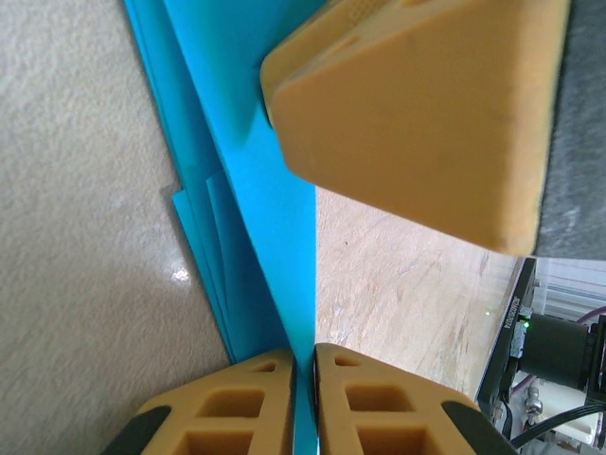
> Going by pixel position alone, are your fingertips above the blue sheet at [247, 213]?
No.
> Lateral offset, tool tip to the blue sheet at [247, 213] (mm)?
About 11 millimeters left.
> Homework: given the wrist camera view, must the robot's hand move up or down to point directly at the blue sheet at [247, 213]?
Up in the wrist-cam view.
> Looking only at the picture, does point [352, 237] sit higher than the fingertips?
Yes.
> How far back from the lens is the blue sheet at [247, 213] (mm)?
Roughly 76 millimeters.
